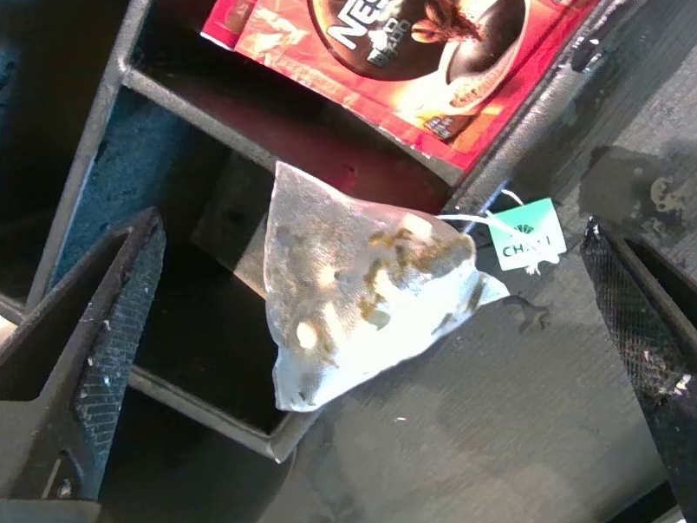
I need to know: is the teal tag at pixel (528,235) nearer the camera than the small black organizer box at pixel (31,115) is?
=> Nope
Estimate the distance from the camera to the point at (122,466). I need it in centimetres. Round it. Number only.
=> 17
How far does the camera sit from the point at (198,412)? I need it in centimetres. Round it. Number only.
=> 16
